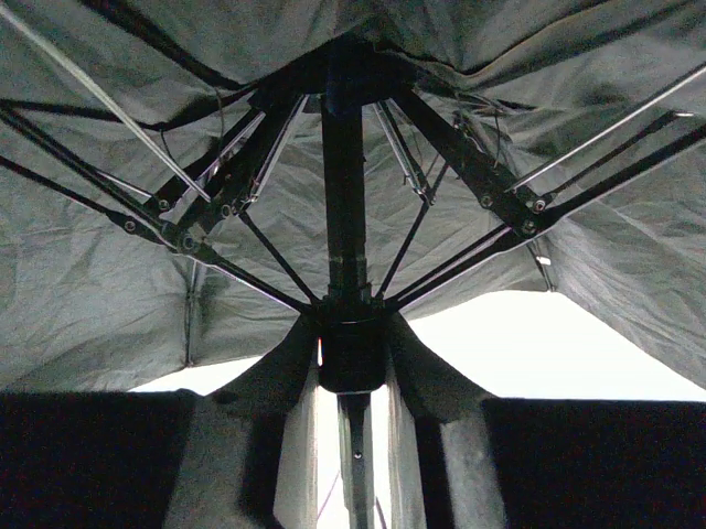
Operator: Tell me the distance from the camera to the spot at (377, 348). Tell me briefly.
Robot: Roughly 12.9 cm from the viewpoint.
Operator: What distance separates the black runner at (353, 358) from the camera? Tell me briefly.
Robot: Estimated at 12.8 cm.
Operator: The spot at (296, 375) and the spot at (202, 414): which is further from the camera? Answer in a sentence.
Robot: The spot at (296, 375), it's more distant.
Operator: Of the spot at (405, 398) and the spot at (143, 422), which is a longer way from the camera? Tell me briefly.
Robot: The spot at (405, 398), by depth.
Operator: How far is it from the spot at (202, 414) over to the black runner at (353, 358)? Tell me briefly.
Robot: Straight line: 9.5 cm.
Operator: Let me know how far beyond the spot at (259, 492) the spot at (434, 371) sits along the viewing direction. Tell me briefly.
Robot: By about 3.9 cm.
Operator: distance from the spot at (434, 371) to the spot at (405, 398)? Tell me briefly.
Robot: About 1.6 cm, straight-line.
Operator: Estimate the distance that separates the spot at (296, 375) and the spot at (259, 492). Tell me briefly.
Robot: About 3.8 cm apart.
